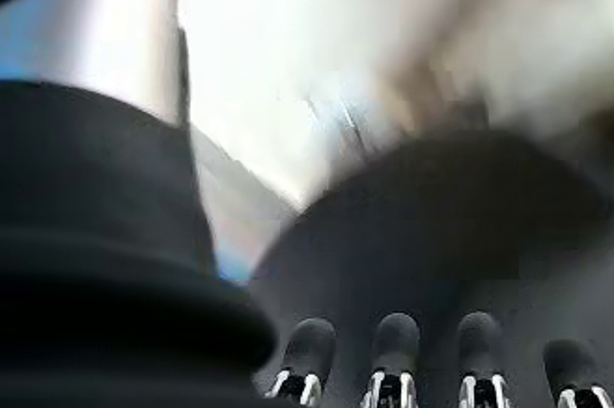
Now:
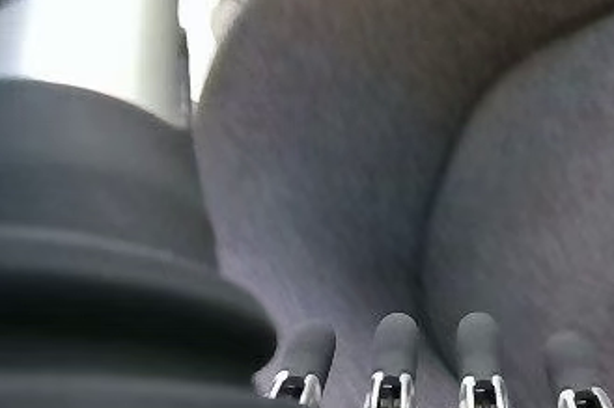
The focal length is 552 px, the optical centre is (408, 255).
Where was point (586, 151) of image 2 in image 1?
[530, 294]
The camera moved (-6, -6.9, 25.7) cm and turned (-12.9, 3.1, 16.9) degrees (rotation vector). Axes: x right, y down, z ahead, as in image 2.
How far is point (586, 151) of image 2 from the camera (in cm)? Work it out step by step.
In image 1: (530, 294)
Lens distortion: small
With the camera's turn undone = (530, 294) rotated by (12.9, -3.1, -16.9) degrees = (489, 138)
Shift in x = 489 − 586 = -97 px
Pixels from centre = 489 − 408 = 81 px
Depth = (focal length × move right − pixels from centre × move ahead) / shift = (552 × (-6) − 81 × 25.7) / (-97) = (-3312 − 2081.7) / (-97) = -5393.7 / (-97) = 55.6 cm
